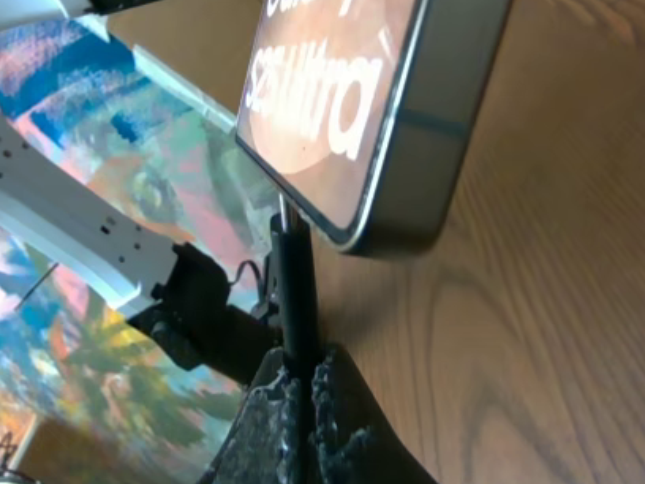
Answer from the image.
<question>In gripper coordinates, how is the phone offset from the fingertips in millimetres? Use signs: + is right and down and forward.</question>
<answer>[9, -68, -20]</answer>
